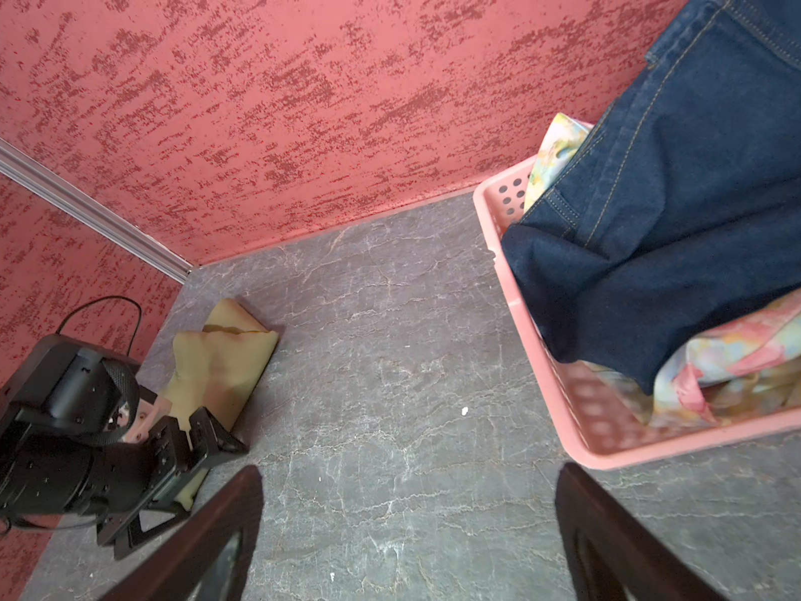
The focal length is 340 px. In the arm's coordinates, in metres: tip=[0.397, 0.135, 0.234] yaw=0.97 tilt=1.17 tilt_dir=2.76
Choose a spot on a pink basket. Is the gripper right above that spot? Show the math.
Pink basket: at (605, 439)
Going straight down, the gripper lands at: (544, 541)
Offset right in the image ≈ 0.060 m
Offset up in the image ≈ 0.059 m
Image right, in the arm's axes = (cos(yaw), sin(yaw)) = (cos(0.97), sin(0.97)) = (0.565, 0.825)
Image up, in the arm's axes = (-sin(yaw), cos(yaw)) = (-0.825, 0.565)
Move = offset right × image right + offset up × image up = 0.060 × (0.565, 0.825) + 0.059 × (-0.825, 0.565) = (-0.015, 0.083) m
Goal = tip + move = (0.397, 0.135) + (-0.015, 0.083) = (0.382, 0.218) m
Length of the move = √((-0.015)² + 0.083²) = 0.084 m
Lined up (within 0.02 m)? 0.084 ≥ 0.02, so no
